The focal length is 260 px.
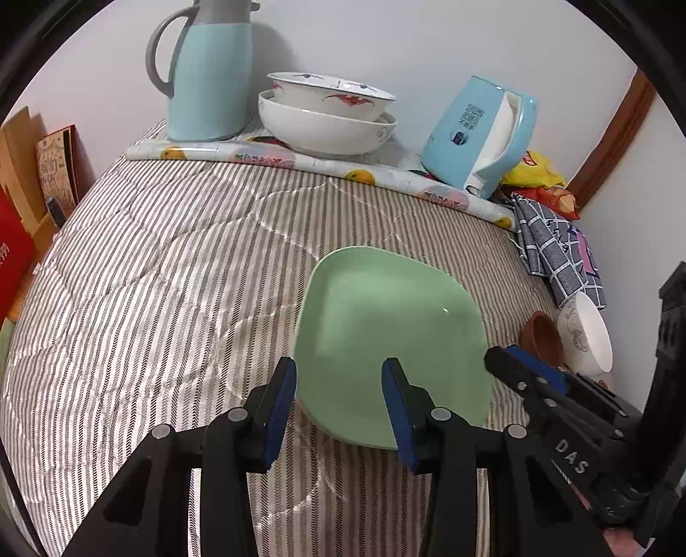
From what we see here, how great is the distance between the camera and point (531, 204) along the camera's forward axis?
1.043 feet

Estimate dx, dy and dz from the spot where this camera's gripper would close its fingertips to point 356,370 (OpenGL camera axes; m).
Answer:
(0.012, -0.014, -0.041)

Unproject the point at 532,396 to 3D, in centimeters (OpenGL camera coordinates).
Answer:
(9.9, -5.1, -10.1)

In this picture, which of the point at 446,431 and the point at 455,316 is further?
the point at 455,316

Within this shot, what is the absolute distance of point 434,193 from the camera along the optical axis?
0.318m

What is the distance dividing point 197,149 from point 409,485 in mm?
405

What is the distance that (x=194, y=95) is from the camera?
22.5 centimetres

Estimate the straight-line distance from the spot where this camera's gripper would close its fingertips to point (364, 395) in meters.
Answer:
0.047

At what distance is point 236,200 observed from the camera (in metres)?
0.247

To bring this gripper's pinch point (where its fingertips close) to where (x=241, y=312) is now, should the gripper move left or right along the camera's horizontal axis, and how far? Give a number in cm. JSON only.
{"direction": "left", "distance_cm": 7.2}

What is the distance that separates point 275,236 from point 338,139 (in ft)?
0.467

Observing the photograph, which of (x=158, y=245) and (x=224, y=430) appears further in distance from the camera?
(x=158, y=245)

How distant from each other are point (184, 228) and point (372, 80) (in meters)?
0.387

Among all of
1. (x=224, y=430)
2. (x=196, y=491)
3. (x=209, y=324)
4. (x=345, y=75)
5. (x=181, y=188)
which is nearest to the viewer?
(x=224, y=430)

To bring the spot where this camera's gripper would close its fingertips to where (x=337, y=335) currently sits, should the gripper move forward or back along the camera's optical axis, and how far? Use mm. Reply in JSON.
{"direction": "forward", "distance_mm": 51}

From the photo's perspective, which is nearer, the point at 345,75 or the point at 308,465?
the point at 308,465

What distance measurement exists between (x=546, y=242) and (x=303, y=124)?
368 millimetres

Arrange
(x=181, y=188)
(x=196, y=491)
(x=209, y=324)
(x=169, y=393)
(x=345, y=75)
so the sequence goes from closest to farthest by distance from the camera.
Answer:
(x=196, y=491)
(x=169, y=393)
(x=209, y=324)
(x=181, y=188)
(x=345, y=75)

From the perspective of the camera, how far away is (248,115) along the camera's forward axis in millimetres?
326

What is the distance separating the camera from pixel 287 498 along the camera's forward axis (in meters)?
0.127

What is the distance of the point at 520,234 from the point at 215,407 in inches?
17.87

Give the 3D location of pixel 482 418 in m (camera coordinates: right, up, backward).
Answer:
(0.095, -0.080, -0.142)

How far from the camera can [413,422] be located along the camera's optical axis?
0.075 meters

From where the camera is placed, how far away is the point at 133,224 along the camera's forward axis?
7.87 inches

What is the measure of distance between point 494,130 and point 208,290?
0.405 m

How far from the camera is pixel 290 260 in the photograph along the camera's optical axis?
0.736 ft

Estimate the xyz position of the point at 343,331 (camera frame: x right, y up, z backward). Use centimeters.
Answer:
(0.3, -2.3, -18.4)
